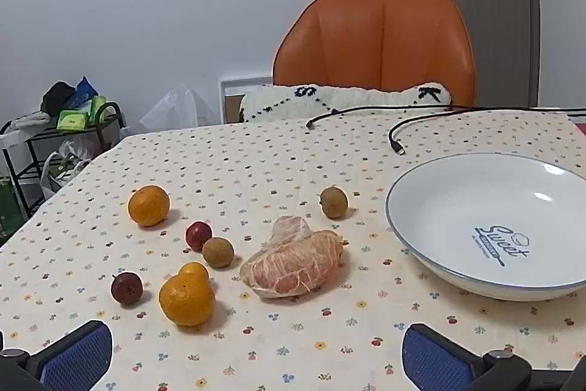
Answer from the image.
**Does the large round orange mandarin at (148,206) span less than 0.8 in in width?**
No.

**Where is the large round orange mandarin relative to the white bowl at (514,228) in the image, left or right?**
Left.

